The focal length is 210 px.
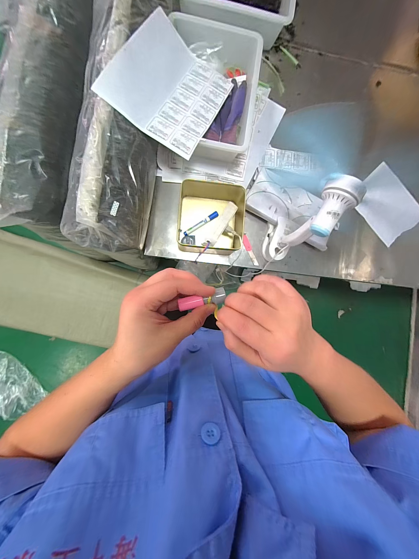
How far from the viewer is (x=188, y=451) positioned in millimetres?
172

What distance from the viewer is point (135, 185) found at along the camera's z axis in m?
0.552

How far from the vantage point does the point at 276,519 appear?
154 millimetres

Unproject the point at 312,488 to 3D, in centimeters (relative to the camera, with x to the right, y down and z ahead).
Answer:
(8.9, 18.0, 17.8)

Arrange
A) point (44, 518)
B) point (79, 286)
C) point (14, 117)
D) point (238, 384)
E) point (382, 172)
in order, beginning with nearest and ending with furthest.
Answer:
1. point (44, 518)
2. point (238, 384)
3. point (14, 117)
4. point (382, 172)
5. point (79, 286)

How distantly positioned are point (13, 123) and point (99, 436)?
0.692m

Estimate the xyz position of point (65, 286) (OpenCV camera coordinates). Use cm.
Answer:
(-86.7, 4.2, 124.2)

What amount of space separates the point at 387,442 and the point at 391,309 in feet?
5.272

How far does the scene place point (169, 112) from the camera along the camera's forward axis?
0.574 m

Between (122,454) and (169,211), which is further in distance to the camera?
(169,211)

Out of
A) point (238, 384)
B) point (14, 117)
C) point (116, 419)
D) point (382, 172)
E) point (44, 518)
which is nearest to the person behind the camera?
point (44, 518)

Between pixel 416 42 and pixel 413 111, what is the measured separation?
240 millimetres

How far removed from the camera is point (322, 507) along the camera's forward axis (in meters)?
0.168

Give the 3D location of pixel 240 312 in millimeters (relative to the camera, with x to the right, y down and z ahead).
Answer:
(29, 31, 194)

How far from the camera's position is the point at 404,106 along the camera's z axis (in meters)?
0.912

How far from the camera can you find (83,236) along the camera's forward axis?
0.495 m

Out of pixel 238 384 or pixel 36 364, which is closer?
pixel 238 384

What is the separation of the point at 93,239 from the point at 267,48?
0.902 meters

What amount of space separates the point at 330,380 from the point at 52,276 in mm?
1473

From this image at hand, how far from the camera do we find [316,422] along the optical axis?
21.7 cm

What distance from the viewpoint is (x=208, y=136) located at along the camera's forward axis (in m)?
0.632

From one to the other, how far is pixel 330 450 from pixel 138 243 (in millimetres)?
573

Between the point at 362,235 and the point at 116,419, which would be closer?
the point at 116,419
